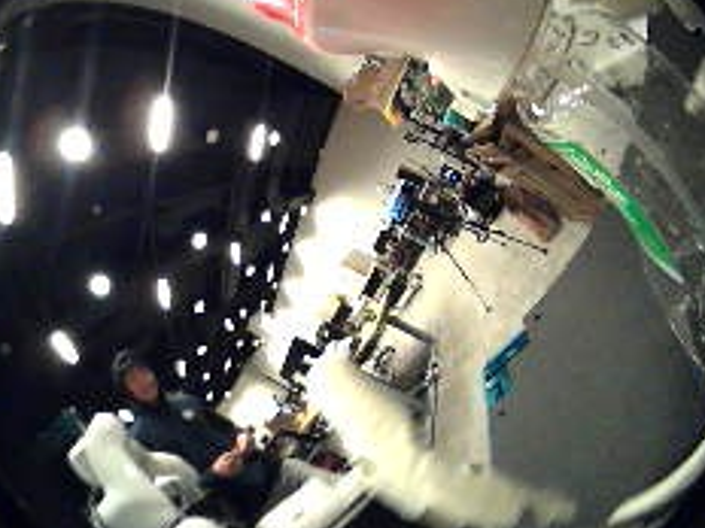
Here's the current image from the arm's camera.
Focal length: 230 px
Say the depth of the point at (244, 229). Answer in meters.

4.68 m

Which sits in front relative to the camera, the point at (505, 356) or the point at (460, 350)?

The point at (505, 356)

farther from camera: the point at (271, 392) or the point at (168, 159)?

The point at (271, 392)

